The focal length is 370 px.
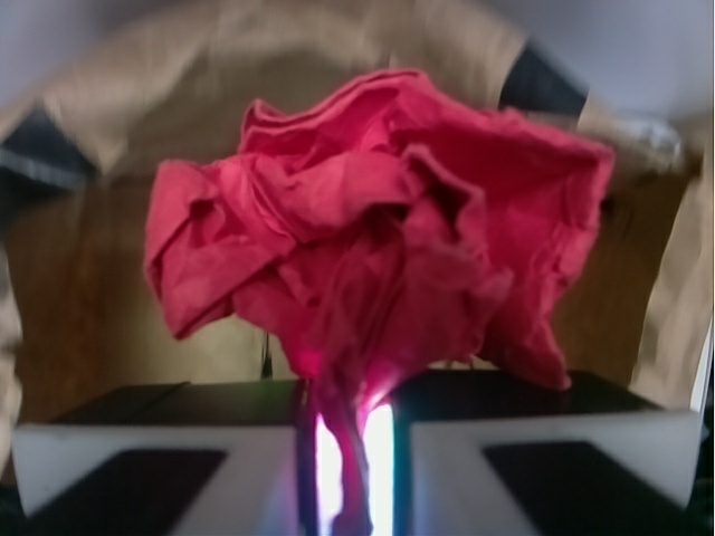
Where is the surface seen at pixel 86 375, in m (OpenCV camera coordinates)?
(-0.132, 0.053, 0.184)

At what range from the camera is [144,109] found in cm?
9.7

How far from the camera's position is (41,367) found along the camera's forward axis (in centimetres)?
16.0

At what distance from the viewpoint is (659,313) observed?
85mm

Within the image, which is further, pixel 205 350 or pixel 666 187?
pixel 205 350

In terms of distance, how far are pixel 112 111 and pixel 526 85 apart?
0.106 meters

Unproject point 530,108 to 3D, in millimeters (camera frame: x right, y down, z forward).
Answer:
(45, -39, 85)

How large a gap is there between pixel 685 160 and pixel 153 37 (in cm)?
13.7

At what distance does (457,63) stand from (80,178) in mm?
105

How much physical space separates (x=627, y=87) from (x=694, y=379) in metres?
0.189

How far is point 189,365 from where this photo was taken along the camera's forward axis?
195 mm

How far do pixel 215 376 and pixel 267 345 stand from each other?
33 millimetres

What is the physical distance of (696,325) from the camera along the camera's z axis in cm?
8.4

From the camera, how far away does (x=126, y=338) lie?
0.636 feet

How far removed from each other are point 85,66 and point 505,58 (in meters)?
0.109

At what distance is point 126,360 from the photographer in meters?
0.194

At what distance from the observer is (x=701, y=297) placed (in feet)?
0.271

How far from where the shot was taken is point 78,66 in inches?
3.61

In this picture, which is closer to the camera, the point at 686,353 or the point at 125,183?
the point at 686,353

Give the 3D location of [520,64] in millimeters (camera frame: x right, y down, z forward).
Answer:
(44, -51, 86)
